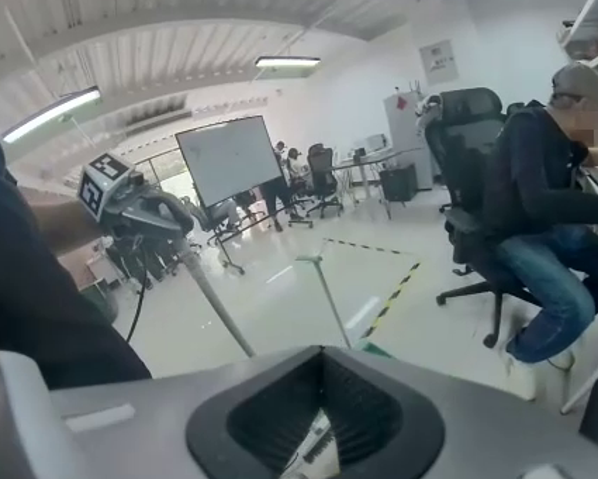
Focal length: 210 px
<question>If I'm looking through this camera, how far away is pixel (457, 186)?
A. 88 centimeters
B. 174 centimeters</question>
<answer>A</answer>
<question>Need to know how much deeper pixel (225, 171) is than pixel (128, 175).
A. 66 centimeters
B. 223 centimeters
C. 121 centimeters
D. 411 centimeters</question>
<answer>B</answer>
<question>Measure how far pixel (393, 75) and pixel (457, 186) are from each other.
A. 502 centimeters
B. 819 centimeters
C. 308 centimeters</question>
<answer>C</answer>
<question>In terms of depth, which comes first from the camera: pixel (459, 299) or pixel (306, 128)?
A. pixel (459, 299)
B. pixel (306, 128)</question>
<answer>A</answer>
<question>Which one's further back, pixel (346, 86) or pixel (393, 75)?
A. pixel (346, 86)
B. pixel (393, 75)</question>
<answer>A</answer>
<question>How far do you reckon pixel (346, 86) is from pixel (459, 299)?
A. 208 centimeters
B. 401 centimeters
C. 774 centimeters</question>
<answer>B</answer>
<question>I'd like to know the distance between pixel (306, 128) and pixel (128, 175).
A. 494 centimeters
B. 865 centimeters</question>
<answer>A</answer>
